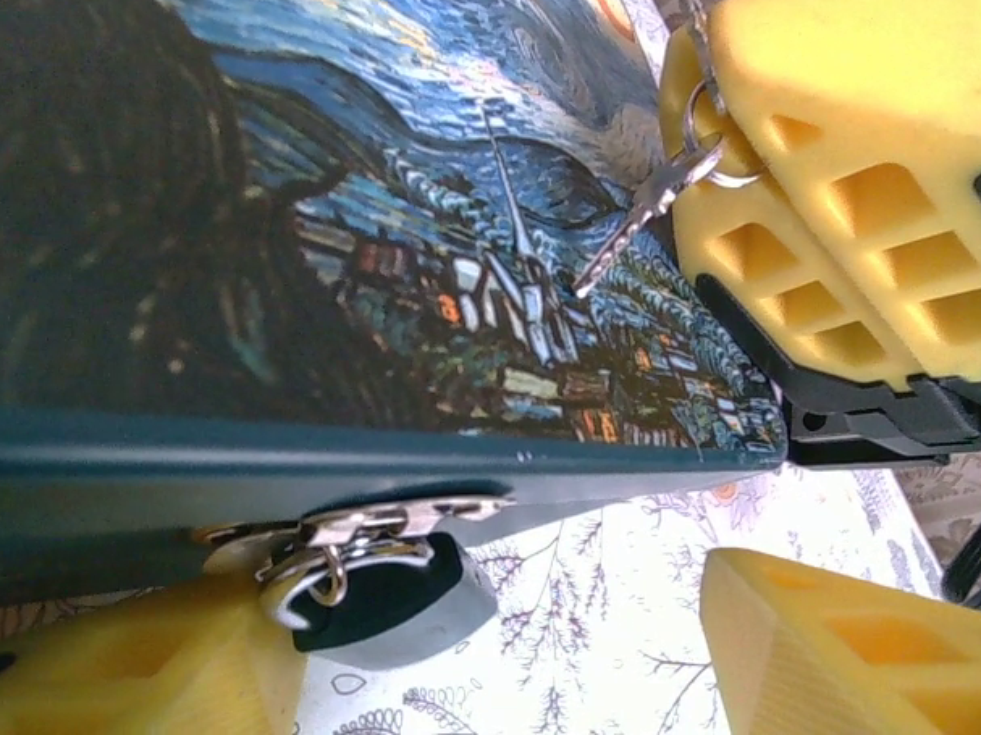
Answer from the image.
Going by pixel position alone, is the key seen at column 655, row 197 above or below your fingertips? Above
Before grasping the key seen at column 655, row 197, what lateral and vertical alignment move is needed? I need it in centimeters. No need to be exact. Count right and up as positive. +2, +5
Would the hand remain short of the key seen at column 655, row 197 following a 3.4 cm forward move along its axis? No
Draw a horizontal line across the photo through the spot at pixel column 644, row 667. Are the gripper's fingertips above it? Yes
